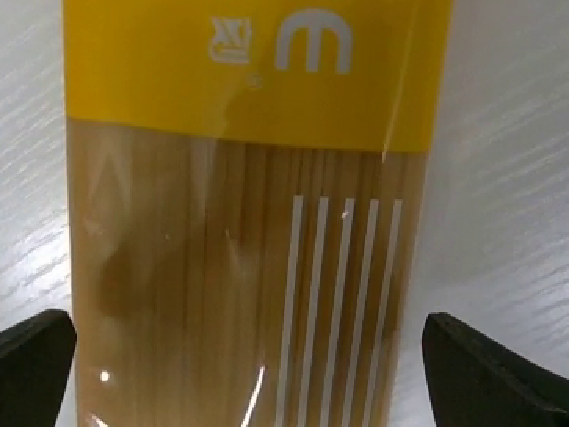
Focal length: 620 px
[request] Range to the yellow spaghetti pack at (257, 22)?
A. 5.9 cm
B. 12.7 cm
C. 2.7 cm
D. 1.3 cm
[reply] B
